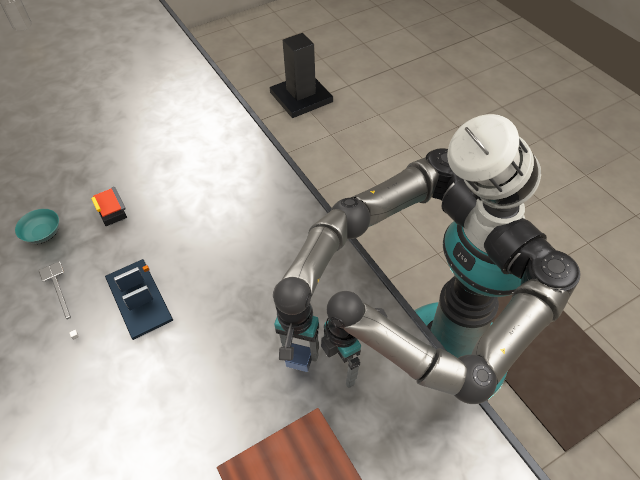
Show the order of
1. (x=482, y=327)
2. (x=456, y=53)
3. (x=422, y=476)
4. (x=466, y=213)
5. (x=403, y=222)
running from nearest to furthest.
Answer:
(x=422, y=476) < (x=466, y=213) < (x=482, y=327) < (x=403, y=222) < (x=456, y=53)

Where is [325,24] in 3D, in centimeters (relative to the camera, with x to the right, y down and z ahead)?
(3.5, -136.7, 356.5)

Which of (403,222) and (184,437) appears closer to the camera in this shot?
(184,437)

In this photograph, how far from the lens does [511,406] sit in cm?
203.9

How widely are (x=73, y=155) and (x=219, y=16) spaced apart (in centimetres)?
229.1

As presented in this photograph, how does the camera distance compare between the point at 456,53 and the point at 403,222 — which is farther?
the point at 456,53

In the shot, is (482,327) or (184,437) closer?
(184,437)

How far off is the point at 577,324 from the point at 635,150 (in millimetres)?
1138

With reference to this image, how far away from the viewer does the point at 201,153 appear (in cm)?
165.2

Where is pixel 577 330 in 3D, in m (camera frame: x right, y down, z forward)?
(1.011, 0.355, 2.207)

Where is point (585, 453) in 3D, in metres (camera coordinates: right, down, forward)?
(0.914, 0.735, 1.934)

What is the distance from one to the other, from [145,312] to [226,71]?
90.21 inches

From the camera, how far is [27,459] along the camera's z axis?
1127mm

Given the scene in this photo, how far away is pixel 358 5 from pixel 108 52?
2176 mm

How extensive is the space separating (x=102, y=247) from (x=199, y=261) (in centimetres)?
26.2

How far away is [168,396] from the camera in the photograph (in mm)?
1201

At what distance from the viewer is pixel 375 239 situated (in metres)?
2.515

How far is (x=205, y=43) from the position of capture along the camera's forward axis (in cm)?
346.5

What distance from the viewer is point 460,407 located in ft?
3.850

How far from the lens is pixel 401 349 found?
1012 millimetres

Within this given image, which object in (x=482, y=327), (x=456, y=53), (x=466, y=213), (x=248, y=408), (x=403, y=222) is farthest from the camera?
(x=456, y=53)

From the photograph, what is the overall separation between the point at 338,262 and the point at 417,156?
1566mm

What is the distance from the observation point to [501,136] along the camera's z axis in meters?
1.003
